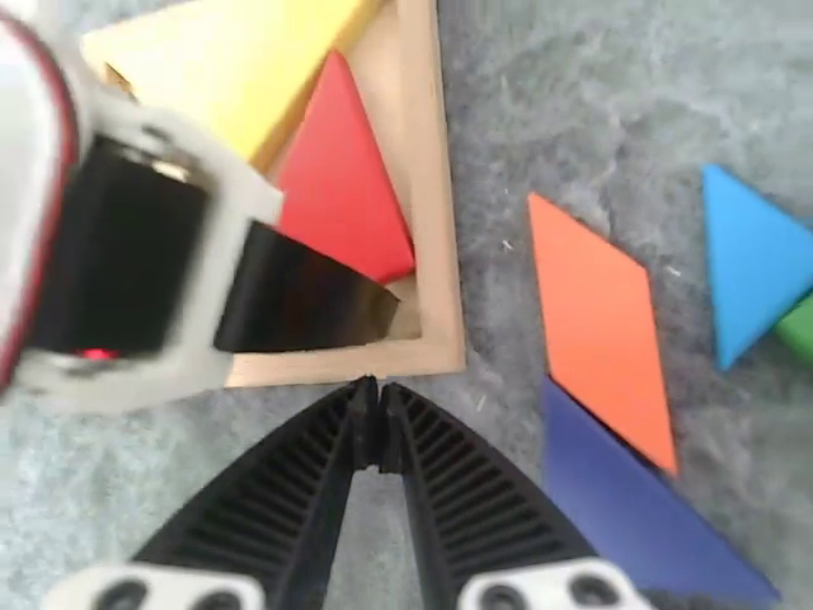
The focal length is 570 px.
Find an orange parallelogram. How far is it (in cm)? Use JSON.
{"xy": [598, 331], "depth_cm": 13.9}
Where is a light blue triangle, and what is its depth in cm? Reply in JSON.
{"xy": [750, 262], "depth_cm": 13.1}
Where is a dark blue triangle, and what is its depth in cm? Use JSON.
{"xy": [621, 510], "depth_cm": 13.5}
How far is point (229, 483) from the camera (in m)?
0.090
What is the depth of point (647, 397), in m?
0.135
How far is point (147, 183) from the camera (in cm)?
8.6
